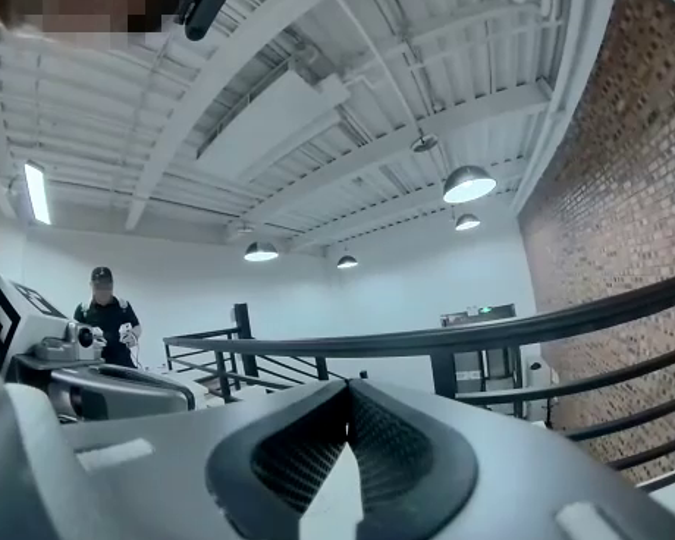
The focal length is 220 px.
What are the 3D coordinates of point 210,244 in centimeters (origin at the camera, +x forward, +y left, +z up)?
(408.0, 252.4, 50.5)

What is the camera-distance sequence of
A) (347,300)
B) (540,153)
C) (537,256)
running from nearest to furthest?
(540,153) < (537,256) < (347,300)

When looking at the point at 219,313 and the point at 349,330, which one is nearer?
the point at 219,313

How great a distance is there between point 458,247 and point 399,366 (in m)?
3.496

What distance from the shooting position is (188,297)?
3597mm

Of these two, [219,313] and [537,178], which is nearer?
[537,178]

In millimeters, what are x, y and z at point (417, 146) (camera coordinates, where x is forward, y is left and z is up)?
(1841, -743, 1176)

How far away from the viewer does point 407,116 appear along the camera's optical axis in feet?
7.044

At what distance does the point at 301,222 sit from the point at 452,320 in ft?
14.955

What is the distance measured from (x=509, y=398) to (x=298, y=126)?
2.210 m

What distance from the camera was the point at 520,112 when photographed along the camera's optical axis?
5.187 feet

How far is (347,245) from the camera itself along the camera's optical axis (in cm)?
696.6

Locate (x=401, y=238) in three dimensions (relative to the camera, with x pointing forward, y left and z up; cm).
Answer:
(605.9, -180.8, 90.2)

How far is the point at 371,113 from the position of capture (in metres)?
2.069

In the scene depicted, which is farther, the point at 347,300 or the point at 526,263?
the point at 347,300

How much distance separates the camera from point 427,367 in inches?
197.72

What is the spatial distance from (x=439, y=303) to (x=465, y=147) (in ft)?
12.986

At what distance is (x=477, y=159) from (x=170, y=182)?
4695 millimetres

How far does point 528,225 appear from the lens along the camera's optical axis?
3.632m

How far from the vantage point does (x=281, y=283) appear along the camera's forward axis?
17.838 ft

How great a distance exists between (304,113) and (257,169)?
3.017 ft

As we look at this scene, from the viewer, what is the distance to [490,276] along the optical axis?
15.834ft

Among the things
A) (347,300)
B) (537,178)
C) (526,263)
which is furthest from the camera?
(347,300)
